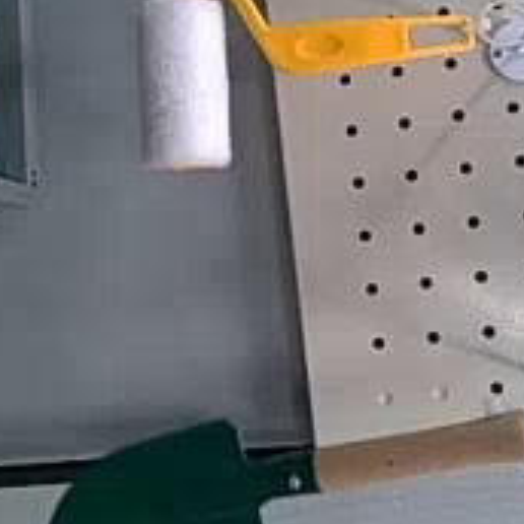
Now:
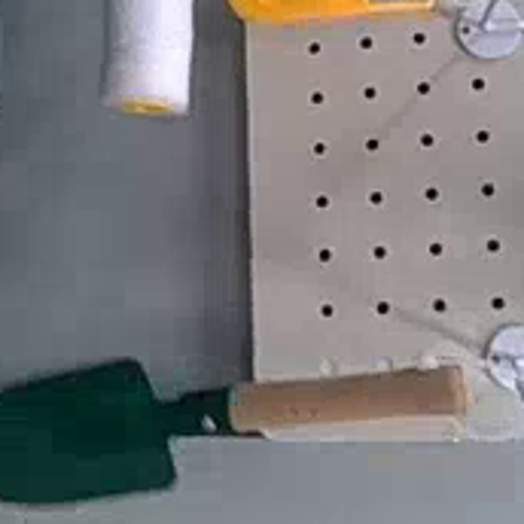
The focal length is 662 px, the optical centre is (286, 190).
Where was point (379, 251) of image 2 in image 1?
[425, 282]
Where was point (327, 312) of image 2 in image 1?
[379, 345]
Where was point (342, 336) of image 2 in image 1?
[396, 368]
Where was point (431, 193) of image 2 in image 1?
[472, 221]
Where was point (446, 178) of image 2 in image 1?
[487, 205]
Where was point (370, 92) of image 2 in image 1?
[404, 123]
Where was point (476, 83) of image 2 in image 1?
[511, 107]
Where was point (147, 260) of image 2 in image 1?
[191, 298]
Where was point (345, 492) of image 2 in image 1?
[405, 509]
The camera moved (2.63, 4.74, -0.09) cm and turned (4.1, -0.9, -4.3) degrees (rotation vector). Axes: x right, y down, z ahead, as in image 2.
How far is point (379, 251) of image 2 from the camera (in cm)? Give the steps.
Match in image 1: (425, 282)
Lens distortion: small
Without the rotation = (425, 282) rotated by (-4.1, 0.9, 4.3) degrees = (429, 342)
Disparity in y = 342 - 251 = 91 px
Pixels from centre = 342 - 190 = 152 px
Depth = (focal length * move down - pixels from centre * move ahead) / disparity = (662 * 4.74 - 152 * (-0.09)) / 91 = (3137.88 - (-13.68)) / 91 = 3151.56 / 91 = 34.6 cm
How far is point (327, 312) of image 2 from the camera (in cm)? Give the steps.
Match in image 1: (379, 345)
Lens distortion: small
Without the rotation = (379, 345) rotated by (-4.1, 0.9, 4.3) degrees = (378, 403)
Disparity in y = 403 - 312 = 91 px
Pixels from centre = 403 - 190 = 213 px
Depth = (focal length * move down - pixels from centre * move ahead) / disparity = (662 * 4.74 - 213 * (-0.09)) / 91 = (3137.88 - (-19.17)) / 91 = 3157.05 / 91 = 34.7 cm
